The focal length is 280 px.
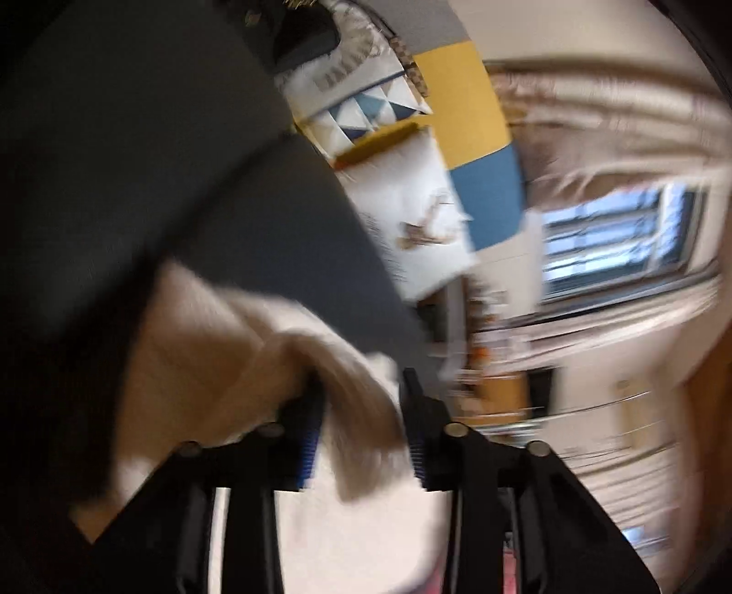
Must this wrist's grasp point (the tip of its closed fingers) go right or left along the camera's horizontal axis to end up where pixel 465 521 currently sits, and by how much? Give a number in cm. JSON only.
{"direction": "right", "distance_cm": 2.3}

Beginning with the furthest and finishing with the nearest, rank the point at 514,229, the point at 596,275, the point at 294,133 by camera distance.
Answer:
the point at 596,275, the point at 514,229, the point at 294,133

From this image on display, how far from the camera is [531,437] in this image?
2.370 meters

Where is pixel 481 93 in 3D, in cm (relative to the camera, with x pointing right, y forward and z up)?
(35.8, 60.1, 63.2)

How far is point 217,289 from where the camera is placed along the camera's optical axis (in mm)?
150

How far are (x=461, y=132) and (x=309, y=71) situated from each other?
0.471 m

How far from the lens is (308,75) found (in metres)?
0.470

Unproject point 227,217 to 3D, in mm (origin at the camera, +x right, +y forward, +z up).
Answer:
(-88, 164, 58)

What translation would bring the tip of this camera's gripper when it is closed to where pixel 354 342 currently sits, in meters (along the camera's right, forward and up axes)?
(-0.006, 0.148, -0.003)

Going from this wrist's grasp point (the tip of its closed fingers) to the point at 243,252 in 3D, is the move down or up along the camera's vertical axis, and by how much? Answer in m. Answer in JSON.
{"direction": "up", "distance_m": 0.070}

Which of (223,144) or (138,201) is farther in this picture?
(223,144)

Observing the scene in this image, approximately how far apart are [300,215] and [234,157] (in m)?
0.082

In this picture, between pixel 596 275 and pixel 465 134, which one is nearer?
pixel 465 134

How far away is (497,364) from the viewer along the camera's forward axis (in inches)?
63.25

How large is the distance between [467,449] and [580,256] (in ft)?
6.518

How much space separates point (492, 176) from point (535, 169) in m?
0.193

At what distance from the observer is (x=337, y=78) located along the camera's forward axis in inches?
18.90

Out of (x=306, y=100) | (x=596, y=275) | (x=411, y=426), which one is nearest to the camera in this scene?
(x=411, y=426)

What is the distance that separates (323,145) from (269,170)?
498 mm

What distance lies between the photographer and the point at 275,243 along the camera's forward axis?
20.3cm

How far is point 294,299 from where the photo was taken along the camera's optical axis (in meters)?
0.212

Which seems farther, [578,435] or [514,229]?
[578,435]

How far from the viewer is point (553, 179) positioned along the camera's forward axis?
742mm

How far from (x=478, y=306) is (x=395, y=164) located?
969mm

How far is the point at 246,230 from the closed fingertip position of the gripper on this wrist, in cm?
12.7

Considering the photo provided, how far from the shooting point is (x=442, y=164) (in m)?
0.701

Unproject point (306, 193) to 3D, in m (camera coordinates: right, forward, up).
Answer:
(-0.052, 0.251, 0.107)
